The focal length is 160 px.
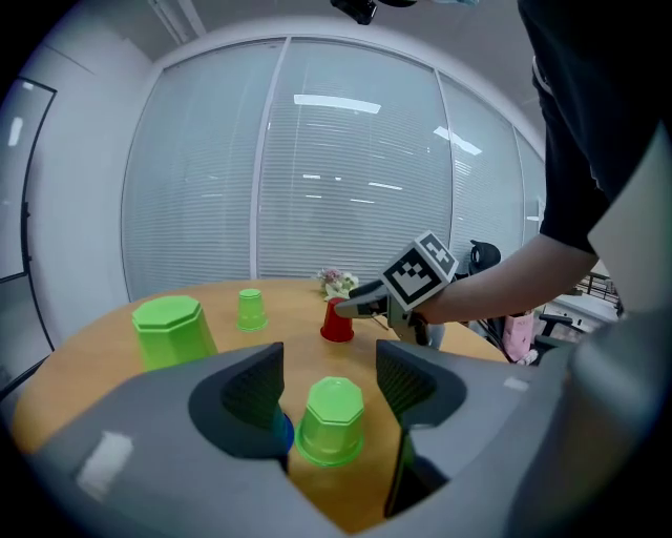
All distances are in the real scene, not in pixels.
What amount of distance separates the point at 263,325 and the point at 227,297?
0.766ft

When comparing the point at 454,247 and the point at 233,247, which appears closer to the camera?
the point at 233,247

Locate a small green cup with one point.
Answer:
(332, 420)

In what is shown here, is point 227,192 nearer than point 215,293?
No

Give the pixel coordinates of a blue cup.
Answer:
(280, 431)

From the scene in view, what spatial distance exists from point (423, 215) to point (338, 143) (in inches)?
23.51

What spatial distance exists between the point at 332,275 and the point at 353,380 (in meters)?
0.363

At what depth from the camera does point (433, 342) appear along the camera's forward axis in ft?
0.644

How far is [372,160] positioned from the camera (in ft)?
2.348

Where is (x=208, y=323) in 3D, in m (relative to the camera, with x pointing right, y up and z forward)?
(-0.294, -0.130, 0.305)

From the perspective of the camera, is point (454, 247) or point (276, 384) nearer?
point (276, 384)

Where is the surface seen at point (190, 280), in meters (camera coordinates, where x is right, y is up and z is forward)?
(-0.788, -0.068, 0.699)

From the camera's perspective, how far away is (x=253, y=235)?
692 mm

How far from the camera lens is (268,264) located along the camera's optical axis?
75.0 centimetres

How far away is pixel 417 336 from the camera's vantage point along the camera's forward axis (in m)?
0.203

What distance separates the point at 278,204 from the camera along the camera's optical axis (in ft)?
2.322

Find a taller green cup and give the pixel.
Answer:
(171,330)

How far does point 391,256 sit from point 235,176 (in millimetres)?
893

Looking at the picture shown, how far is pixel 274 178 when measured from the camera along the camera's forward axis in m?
0.682

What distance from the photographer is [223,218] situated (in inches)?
26.38
